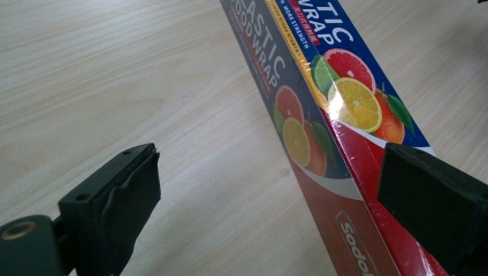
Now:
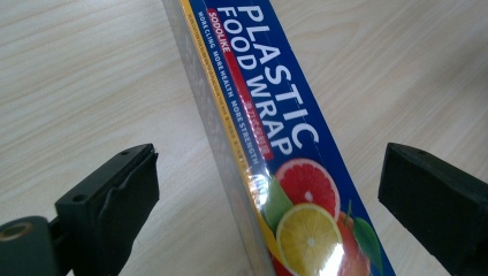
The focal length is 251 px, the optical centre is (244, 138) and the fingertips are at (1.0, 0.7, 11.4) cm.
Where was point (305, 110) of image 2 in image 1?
[341, 20]
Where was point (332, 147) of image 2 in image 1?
[365, 49]
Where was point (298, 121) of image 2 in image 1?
[335, 25]
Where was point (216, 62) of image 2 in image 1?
out of view
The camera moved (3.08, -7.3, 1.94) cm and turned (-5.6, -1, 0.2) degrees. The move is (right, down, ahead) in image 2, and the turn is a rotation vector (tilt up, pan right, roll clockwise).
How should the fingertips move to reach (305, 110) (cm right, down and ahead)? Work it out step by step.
Match in image 1: (341, 20)
Lens distortion: small
Without the rotation = (341, 20) rotated by (5.6, 1, -0.2) degrees = (351, -13)
Shift in y = -13 − 110 = -123 px
Pixels from centre = -13 − 138 = -151 px
Depth = (focal length × move down − pixels from centre × move ahead) / shift = (251 × (-7.3) − (-151) × 1.94) / (-123) = (-1832.3 − (-292.94)) / (-123) = -1539.36 / (-123) = 12.5 cm
Right of the camera = (x − centre x) × depth / focal length = (305 − 244) × 12.5 / 251 = 3.0 cm
Down from the camera = (y − centre y) × depth / focal length = (110 − 138) × 12.5 / 251 = -1.4 cm
Offset = (right, down, depth) − fingertips = (3.0, -1.4, 12.5) − (1.0, 0.7, 11.4) = (2.0, -2.1, 1.1) cm
Is that point where the fingertips would close? no
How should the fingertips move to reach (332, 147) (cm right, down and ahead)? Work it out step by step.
Match in image 1: (365, 49)
Lens distortion: small
Without the rotation = (365, 49) rotated by (5.6, 1, -0.2) degrees = (375, 19)
Shift in y = 19 − 147 = -128 px
Pixels from centre = 19 − 138 = -119 px
Depth = (focal length × move down − pixels from centre × move ahead) / shift = (251 × (-7.3) − (-119) × 1.94) / (-128) = (-1832.3 − (-230.86)) / (-128) = -1601.44 / (-128) = 12.5 cm
Right of the camera = (x − centre x) × depth / focal length = (332 − 244) × 12.5 / 251 = 4.4 cm
Down from the camera = (y − centre y) × depth / focal length = (147 − 138) × 12.5 / 251 = 0.4 cm
Offset = (right, down, depth) − fingertips = (4.4, 0.4, 12.5) − (1.0, 0.7, 11.4) = (3.4, -0.3, 1.1) cm
Is that point where the fingertips would close? maybe
